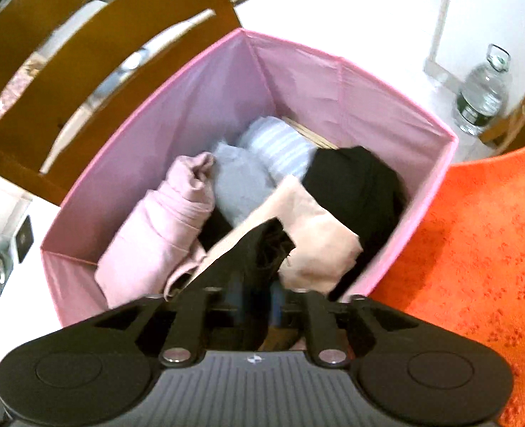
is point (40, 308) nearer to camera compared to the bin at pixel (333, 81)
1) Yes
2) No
2)

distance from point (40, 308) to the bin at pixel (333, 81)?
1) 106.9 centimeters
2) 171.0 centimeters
2)

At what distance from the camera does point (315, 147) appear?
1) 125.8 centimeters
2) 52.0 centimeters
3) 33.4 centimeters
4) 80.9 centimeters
3)

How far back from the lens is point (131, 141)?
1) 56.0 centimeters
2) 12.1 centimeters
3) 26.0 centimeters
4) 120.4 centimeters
3)

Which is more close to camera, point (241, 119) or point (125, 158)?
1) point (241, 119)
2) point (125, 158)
2)

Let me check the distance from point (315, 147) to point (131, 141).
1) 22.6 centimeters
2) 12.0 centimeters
1)

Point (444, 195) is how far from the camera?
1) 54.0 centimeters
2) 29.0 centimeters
2)

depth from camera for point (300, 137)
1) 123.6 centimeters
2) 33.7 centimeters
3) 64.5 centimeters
2)

